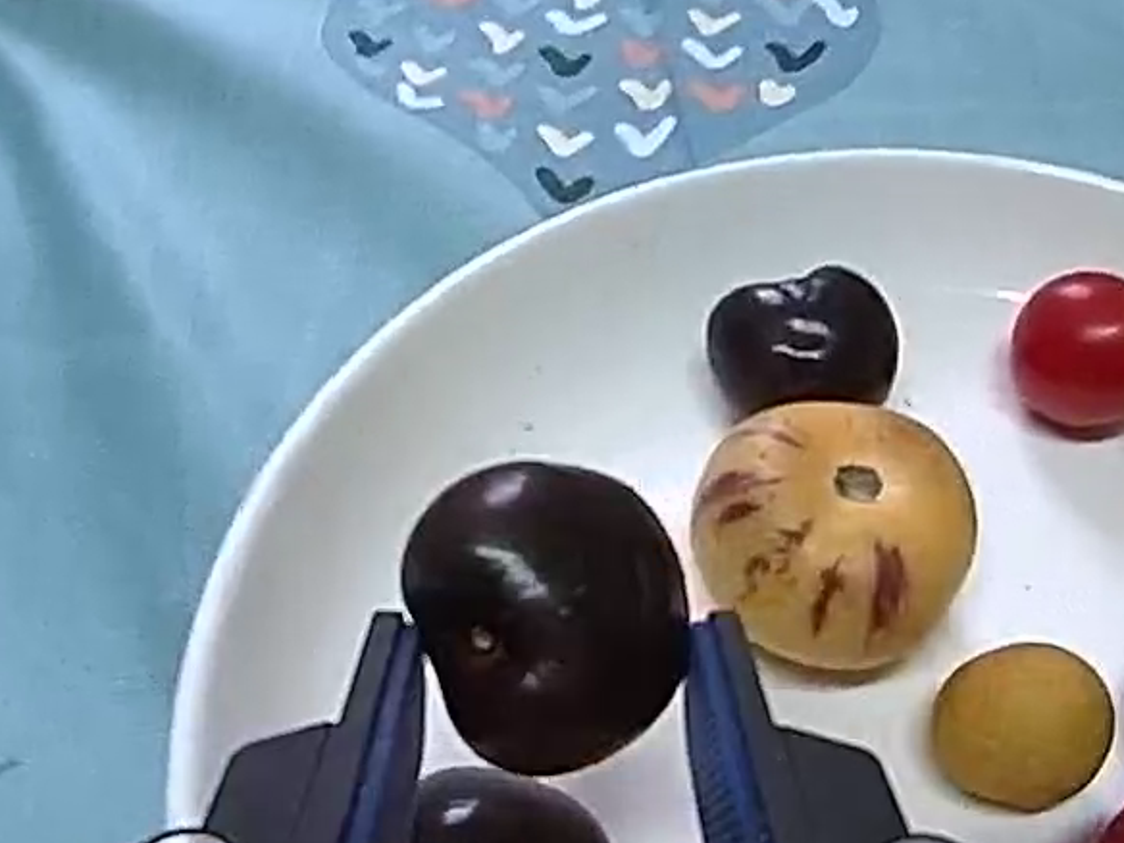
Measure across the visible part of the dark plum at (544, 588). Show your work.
True size: about 3.3 cm
Endpoints: (495, 465), (610, 755)
Size in pixels = sqrt((610 - 495)^2 + (755 - 465)^2) = 312 px
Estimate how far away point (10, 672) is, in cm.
19.4
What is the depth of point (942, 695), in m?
0.171
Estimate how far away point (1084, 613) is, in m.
0.194
